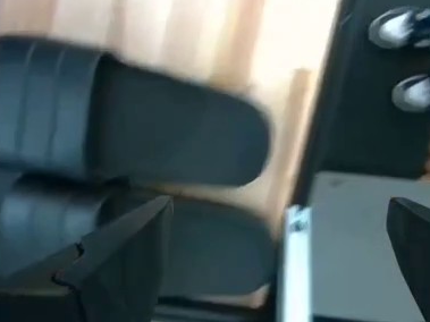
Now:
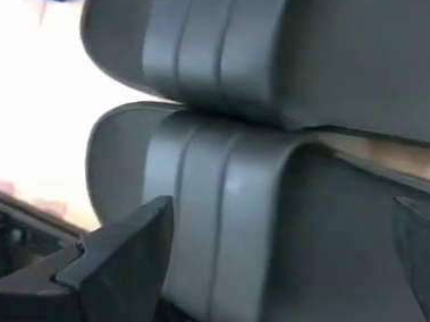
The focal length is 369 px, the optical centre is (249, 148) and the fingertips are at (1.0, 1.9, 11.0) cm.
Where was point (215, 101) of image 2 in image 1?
[43, 170]
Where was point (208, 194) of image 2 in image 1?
[53, 233]
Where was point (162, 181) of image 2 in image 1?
[18, 228]
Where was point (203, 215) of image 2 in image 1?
[50, 246]
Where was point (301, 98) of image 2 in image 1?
[104, 162]
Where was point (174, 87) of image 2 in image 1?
[15, 164]
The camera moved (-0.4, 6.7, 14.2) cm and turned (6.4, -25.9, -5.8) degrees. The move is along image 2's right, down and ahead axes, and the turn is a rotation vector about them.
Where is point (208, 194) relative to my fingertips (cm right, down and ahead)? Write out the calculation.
Same point in image 1: (53, 233)
Lens distortion: small
Without the rotation = (53, 233) rotated by (-6.4, 25.9, 5.8) degrees = (224, 254)
Parallax in y = 254 − 194 = 60 px
Pixels from centre = 254 − 148 = 106 px
Depth = (focal length × move down − pixels from centre × move ahead) / parallax = (369 × 6.7 − 106 × 14.2) / 60 = (2472.3 − 1505.2) / 60 = 967.1 / 60 = 16.1 cm
Right of the camera = (x − centre x) × depth / focal length = (208 − 249) × 16.1 / 369 = -1.8 cm
Down from the camera = (y − centre y) × depth / focal length = (194 − 148) × 16.1 / 369 = 2.0 cm
Offset = (right, down, depth) − fingertips = (-1.8, 2.0, 16.1) − (1.0, 1.9, 11.0) = (-2.8, 0.1, 5.1) cm
Between the fingers? no
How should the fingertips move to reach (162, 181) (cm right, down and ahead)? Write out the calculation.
Same point in image 1: (18, 228)
Lens distortion: small
Without the rotation = (18, 228) rotated by (-6.4, 25.9, 5.8) degrees = (199, 244)
Parallax in y = 244 − 181 = 63 px
Pixels from centre = 244 − 148 = 96 px
Depth = (focal length × move down − pixels from centre × move ahead) / parallax = (369 × 6.7 − 96 × 14.2) / 63 = (2472.3 − 1363.2) / 63 = 1109.1 / 63 = 17.6 cm
Right of the camera = (x − centre x) × depth / focal length = (162 − 249) × 17.6 / 369 = -4.1 cm
Down from the camera = (y − centre y) × depth / focal length = (181 − 148) × 17.6 / 369 = 1.6 cm
Offset = (right, down, depth) − fingertips = (-4.1, 1.6, 17.6) − (1.0, 1.9, 11.0) = (-5.1, -0.3, 6.6) cm
Between the fingers? no
